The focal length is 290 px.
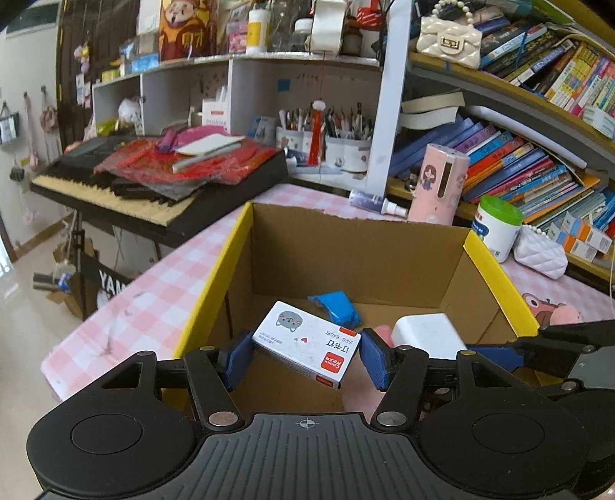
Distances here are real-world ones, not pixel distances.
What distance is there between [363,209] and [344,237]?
0.292 m

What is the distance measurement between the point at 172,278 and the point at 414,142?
54.1 centimetres

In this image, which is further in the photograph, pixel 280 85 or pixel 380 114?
pixel 280 85

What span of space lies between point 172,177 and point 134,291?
25.0 cm

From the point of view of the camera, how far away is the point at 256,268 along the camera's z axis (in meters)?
0.305

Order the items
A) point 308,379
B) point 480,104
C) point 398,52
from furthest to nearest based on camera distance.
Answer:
point 480,104 > point 398,52 > point 308,379

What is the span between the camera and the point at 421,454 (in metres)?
0.046

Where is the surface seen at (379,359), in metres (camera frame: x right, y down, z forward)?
(0.029, 0.039, 0.111)

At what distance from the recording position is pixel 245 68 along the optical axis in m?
0.625

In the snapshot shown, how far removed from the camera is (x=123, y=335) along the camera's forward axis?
0.256 m

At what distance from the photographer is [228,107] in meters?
0.651

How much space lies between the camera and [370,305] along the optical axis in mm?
331

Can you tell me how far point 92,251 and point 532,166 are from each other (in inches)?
64.30

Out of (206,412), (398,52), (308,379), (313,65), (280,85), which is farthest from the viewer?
(280,85)

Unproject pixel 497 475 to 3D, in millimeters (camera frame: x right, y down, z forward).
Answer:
(36, 41, 35)

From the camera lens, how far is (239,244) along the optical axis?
22.8 cm

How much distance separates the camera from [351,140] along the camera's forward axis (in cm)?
68.1

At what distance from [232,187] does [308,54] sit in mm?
346

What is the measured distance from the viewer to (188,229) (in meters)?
0.426

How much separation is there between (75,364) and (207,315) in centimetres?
20.5

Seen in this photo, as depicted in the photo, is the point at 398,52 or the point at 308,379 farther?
the point at 398,52

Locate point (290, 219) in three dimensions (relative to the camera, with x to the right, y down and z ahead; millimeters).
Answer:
(-18, -44, 273)
